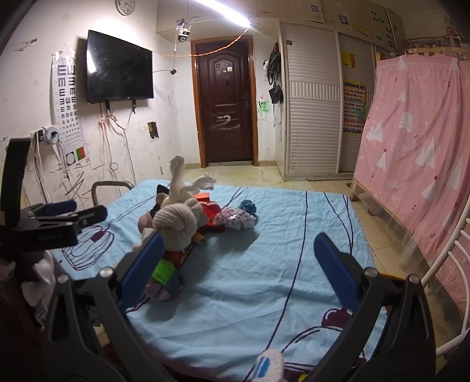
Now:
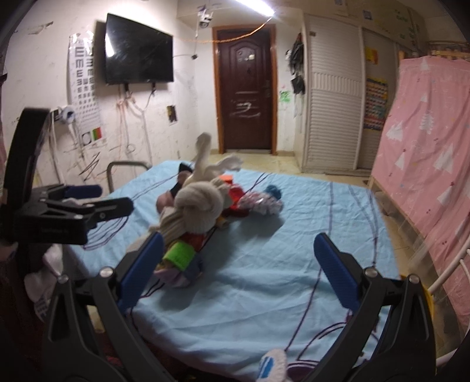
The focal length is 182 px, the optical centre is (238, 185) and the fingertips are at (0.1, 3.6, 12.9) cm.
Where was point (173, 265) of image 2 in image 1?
[155, 280]
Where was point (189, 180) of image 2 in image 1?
[167, 201]
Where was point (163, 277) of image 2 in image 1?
[148, 292]
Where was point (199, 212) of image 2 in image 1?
[175, 231]
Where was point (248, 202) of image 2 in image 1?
[223, 219]
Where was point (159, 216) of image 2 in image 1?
[141, 236]
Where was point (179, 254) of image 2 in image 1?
[160, 271]
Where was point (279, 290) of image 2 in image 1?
[254, 299]
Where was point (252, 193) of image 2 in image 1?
[227, 209]
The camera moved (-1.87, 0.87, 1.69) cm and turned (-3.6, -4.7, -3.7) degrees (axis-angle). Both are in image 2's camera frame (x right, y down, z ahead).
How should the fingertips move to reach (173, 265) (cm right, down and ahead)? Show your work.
Same point in image 1: (155, 280)
Lens distortion: too large to triangulate
Depth by eye ≈ 16.8 cm
Right of the camera ≈ -6.8 cm
Down from the camera ≈ 8.4 cm
Offset = (right, down, depth) − fingertips = (-6.8, 8.4, 16.8) − (0.1, 3.6, 12.9) = (-6.9, 4.8, 3.9) cm
Would the fingertips close on that exact spot? no
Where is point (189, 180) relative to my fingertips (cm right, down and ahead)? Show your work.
Same point in image 1: (167, 201)
Lens distortion: small
With the camera's turn undone = (167, 201) rotated by (3.6, 4.7, 3.7) degrees = (183, 185)
Parallax in x = 183 − 189 = -6 px, too small to triangulate
Depth by eye ≈ 26.5 cm
Right of the camera ≈ -7.3 cm
Down from the camera ≈ -0.8 cm
Offset = (right, down, depth) − fingertips = (-7.3, -0.8, 26.5) − (0.1, 3.6, 12.9) = (-7.4, -4.4, 13.6) cm
Would the fingertips close on that exact spot? no
